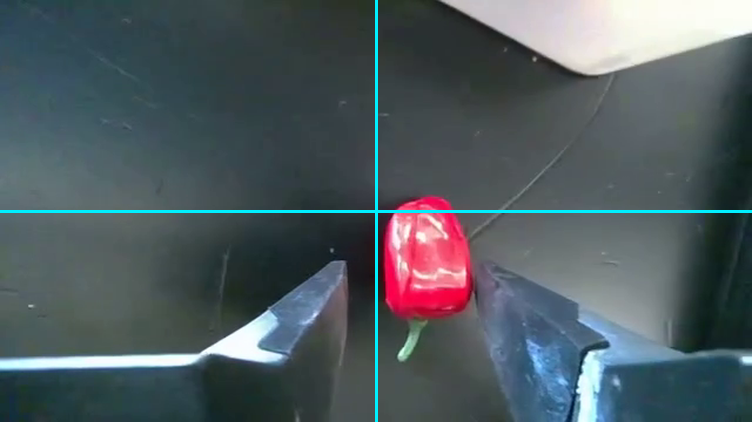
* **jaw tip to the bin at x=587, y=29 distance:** 9cm
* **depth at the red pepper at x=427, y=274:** 11cm
